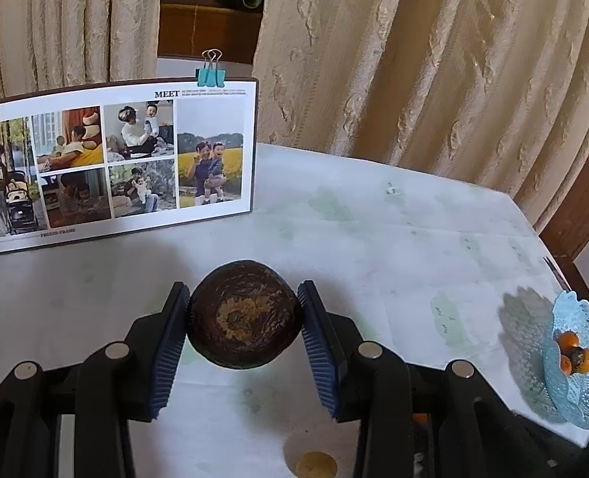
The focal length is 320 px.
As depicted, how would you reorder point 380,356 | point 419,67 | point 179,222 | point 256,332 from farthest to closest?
point 419,67 > point 179,222 > point 256,332 > point 380,356

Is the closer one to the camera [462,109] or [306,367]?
[306,367]

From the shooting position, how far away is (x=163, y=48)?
0.51 meters

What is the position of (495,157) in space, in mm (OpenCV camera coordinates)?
(582, -209, 756)

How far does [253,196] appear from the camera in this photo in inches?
14.33

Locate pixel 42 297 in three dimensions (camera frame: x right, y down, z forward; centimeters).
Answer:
(-20.6, 5.6, 20.1)

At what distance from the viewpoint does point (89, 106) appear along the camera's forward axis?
7.94 inches

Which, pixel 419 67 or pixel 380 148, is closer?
pixel 419 67

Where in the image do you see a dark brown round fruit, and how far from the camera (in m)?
[244, 314], 0.105 m

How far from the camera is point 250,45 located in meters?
0.55

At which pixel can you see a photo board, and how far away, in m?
[106,164], 0.234 m

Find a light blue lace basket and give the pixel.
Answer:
[578,358]

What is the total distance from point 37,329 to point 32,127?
165 mm

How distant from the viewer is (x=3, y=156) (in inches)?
6.86

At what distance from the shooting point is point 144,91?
0.22 m

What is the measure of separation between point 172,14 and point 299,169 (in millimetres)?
407

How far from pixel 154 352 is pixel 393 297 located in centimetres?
28.1

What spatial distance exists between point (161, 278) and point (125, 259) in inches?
1.57

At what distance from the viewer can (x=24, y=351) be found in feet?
0.54

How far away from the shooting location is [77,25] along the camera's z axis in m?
0.32
